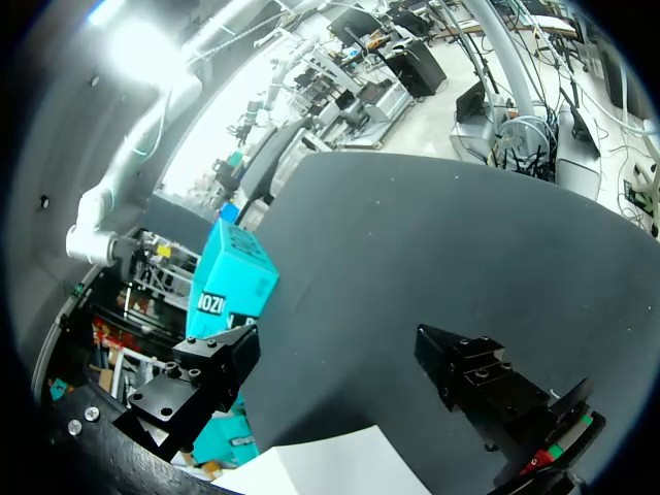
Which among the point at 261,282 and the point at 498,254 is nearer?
the point at 498,254

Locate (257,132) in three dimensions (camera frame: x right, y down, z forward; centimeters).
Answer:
(-192.3, -294.6, 445.6)

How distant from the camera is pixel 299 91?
292.7 cm

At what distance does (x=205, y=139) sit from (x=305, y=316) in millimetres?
5675

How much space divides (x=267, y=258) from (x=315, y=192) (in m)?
0.230

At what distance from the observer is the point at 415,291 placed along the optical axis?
0.839 ft

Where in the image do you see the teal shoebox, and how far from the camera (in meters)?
(232, 279), 0.453 meters

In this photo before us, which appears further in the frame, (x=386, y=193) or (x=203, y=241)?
(x=203, y=241)

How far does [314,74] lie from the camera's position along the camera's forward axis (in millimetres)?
2640

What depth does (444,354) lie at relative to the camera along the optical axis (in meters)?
0.072

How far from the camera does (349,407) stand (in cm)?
24.1

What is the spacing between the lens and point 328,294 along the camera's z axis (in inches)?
14.51

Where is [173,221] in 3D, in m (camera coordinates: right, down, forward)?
(-1.409, -0.282, 1.488)

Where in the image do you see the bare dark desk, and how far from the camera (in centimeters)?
(464, 237), 23.2 centimeters

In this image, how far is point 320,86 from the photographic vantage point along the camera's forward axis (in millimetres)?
3056

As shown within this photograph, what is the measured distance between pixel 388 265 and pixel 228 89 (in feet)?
19.614

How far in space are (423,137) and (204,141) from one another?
16.674 feet

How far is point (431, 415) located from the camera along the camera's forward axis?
0.168 meters

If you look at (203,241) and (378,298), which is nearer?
(378,298)
